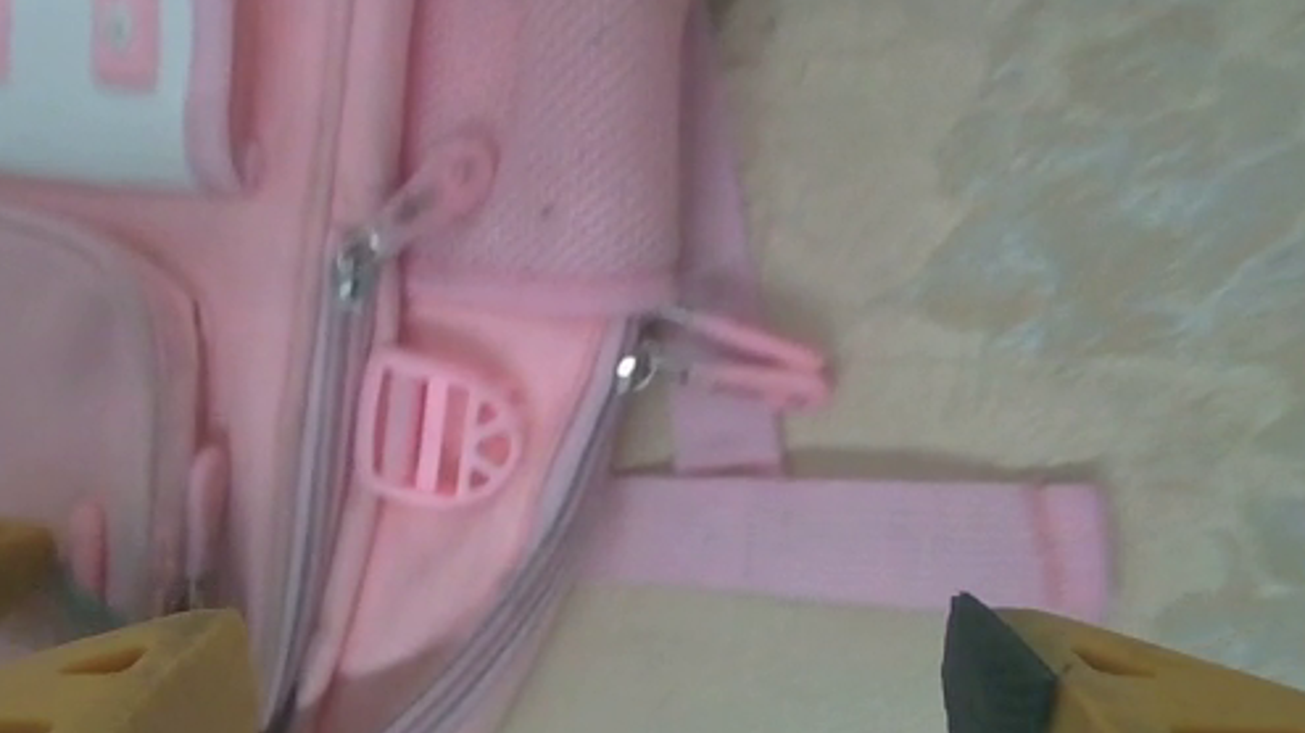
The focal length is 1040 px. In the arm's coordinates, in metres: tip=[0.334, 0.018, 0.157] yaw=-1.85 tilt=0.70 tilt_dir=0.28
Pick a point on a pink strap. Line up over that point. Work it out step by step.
Pink strap: at (844, 539)
Where the gripper would land: (883, 511)
Offset right in the picture ~ -0.008 m
Offset up in the picture ~ -0.006 m
Picture right, in the arm's axes = (cos(yaw), sin(yaw)) = (cos(-1.85), sin(-1.85)) = (-0.276, -0.961)
Picture up, in the arm's axes = (-sin(yaw), cos(yaw)) = (0.961, -0.276)
Move = offset right * picture right + offset up * picture up = -0.008 * (-0.276, -0.961) + (-0.006) * (0.961, -0.276) = (-0.004, 0.009) m
Target = tip + move = (0.334, 0.018) + (-0.004, 0.009) = (0.330, 0.027) m
Length of the move = sqrt((-0.004)**2 + 0.009**2) = 0.010 m
Lined up before moving (within 0.02 m)? 0.010 < 0.02, so yes
